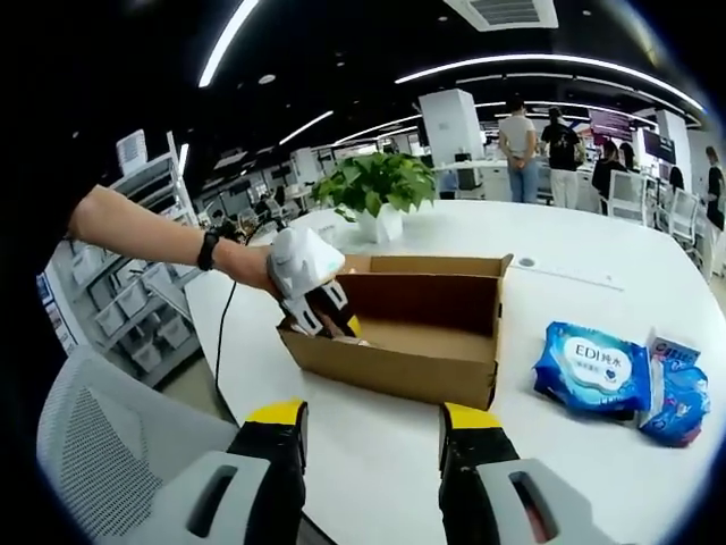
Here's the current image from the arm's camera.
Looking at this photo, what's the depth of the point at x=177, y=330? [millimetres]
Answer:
Roughly 1697 mm
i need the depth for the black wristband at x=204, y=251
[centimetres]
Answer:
Roughly 26.6 cm
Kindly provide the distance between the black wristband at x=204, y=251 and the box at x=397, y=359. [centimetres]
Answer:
Roughly 28.5 cm
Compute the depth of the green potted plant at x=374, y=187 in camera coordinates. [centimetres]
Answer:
Roughly 64.3 cm
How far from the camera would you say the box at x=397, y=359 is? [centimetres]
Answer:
Roughly 24.2 cm
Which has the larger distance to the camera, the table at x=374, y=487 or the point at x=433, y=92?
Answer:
The point at x=433, y=92
